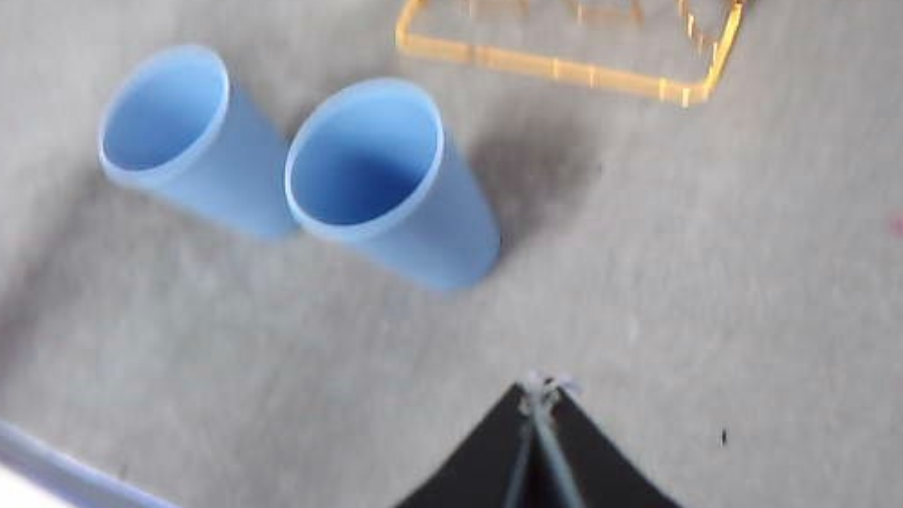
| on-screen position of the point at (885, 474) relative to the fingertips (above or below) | below |
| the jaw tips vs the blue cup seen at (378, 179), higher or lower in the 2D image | lower |
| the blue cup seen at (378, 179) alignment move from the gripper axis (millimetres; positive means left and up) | [+89, -54] |
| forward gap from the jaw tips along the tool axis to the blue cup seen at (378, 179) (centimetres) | 30.9 |
